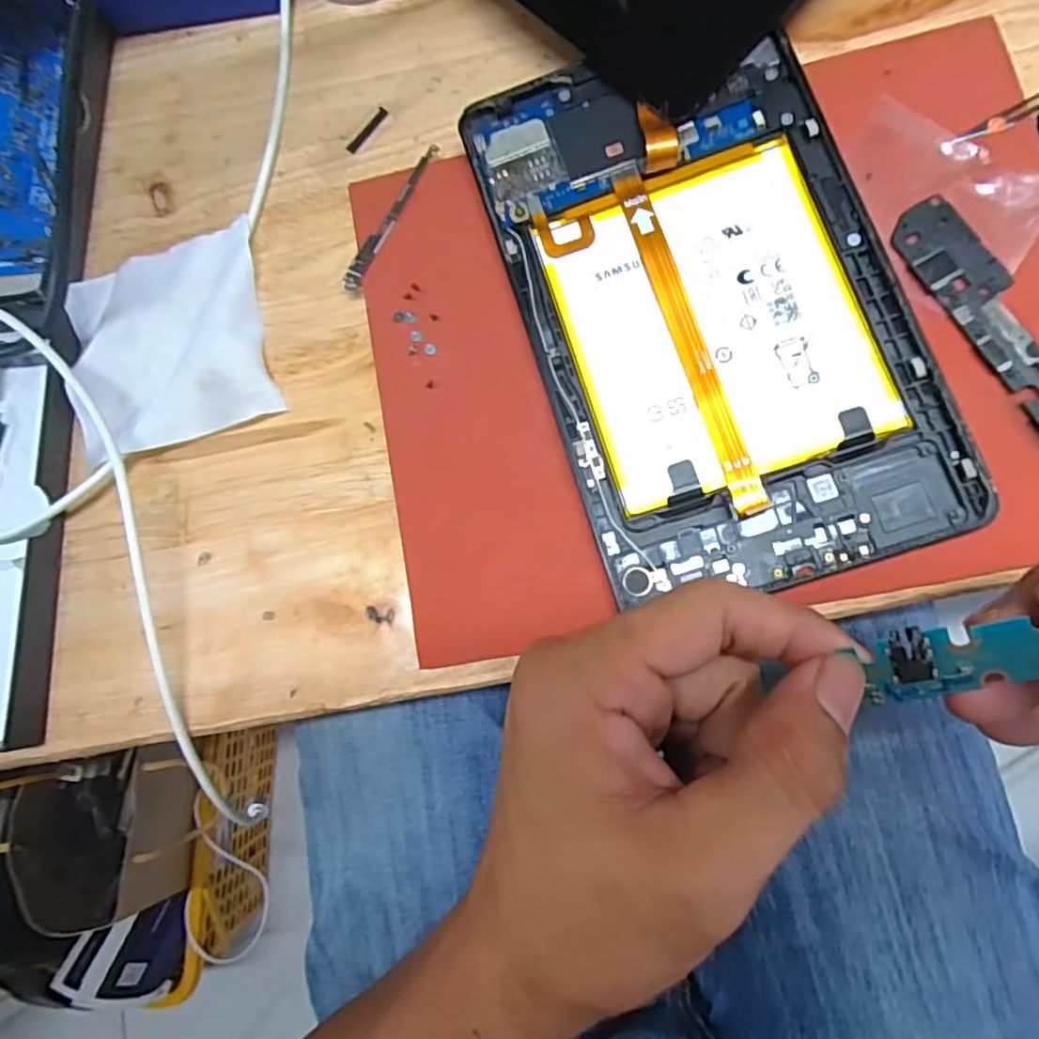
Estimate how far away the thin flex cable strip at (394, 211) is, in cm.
25.5
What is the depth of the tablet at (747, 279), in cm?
22.6
